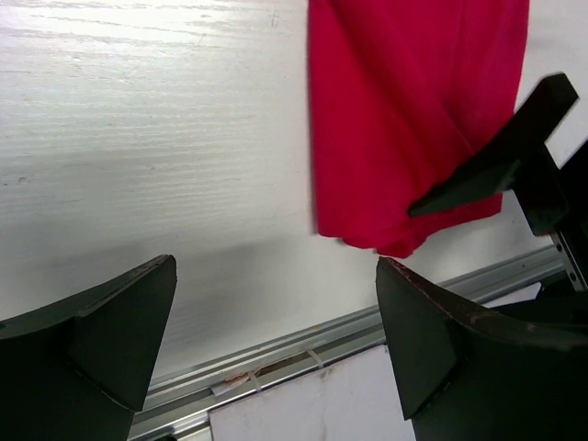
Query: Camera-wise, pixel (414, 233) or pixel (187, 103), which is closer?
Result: Pixel (187, 103).
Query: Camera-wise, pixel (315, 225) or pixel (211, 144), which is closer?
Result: Pixel (211, 144).
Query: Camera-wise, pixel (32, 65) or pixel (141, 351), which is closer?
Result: Pixel (141, 351).
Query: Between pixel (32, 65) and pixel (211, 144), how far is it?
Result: About 8.2 cm.
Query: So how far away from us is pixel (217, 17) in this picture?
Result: About 17.2 cm.
